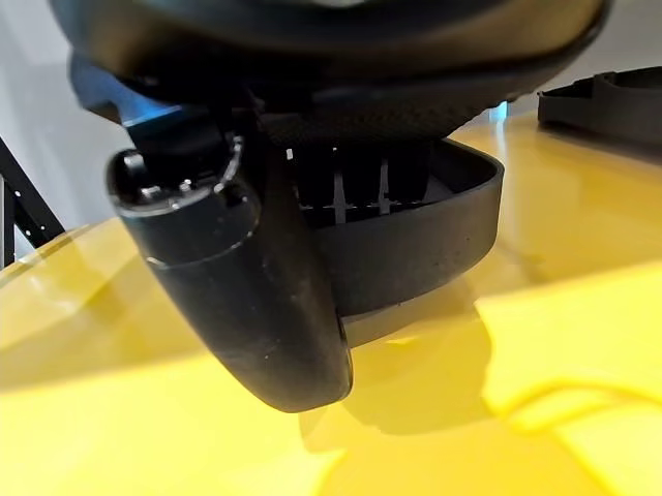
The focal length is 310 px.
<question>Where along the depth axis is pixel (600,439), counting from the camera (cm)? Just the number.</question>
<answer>8.3</answer>
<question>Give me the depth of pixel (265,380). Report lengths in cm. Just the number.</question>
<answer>6.8</answer>
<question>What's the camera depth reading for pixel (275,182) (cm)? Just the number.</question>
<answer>6.2</answer>
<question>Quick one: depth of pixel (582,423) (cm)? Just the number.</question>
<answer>8.7</answer>
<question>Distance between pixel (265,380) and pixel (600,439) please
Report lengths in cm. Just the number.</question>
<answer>9.0</answer>
